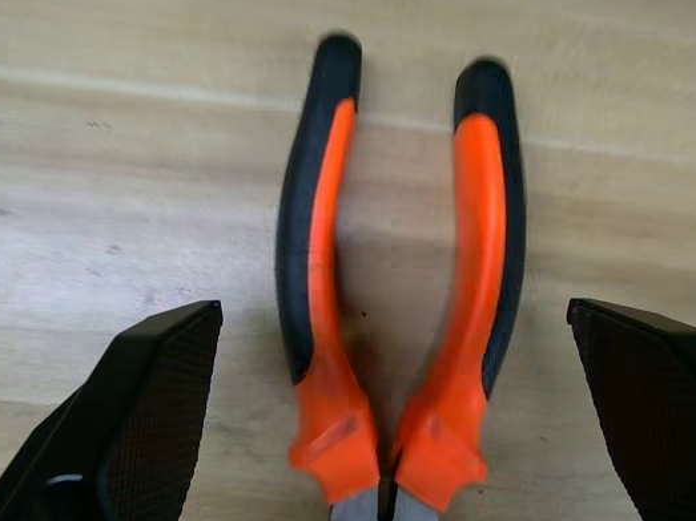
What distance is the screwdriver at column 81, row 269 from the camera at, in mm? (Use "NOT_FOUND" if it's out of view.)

NOT_FOUND

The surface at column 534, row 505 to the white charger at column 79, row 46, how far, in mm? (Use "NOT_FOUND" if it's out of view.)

NOT_FOUND

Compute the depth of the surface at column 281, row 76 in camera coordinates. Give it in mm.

140 mm

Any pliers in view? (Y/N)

Y

